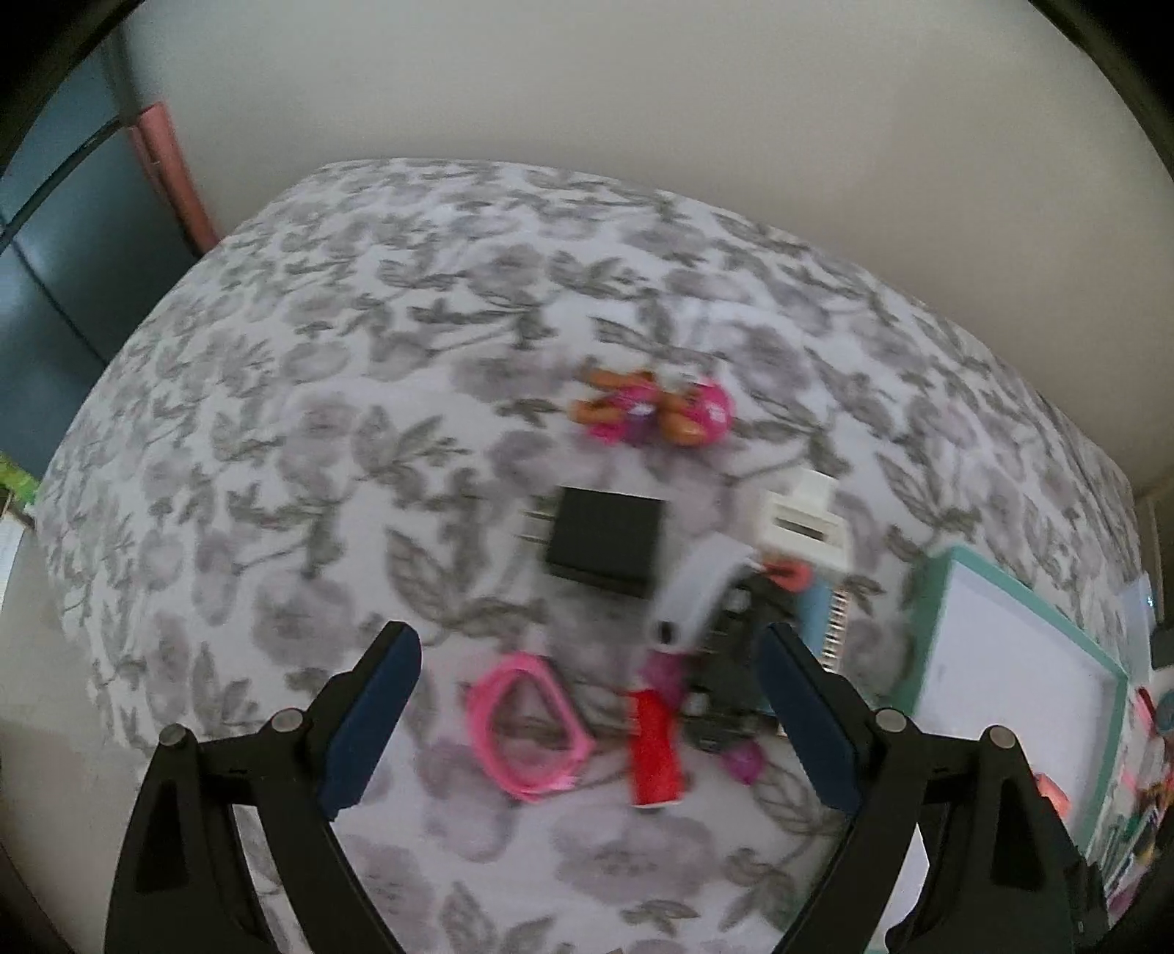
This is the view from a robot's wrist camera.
The width across the black square plug adapter at x=606, y=544 works out to 5 cm.
A straight line from the black square plug adapter at x=606, y=544 to the teal-rimmed white tray at x=932, y=624 would be 18 cm long.
The teal-rimmed white tray at x=932, y=624 is at a depth of 18 cm.
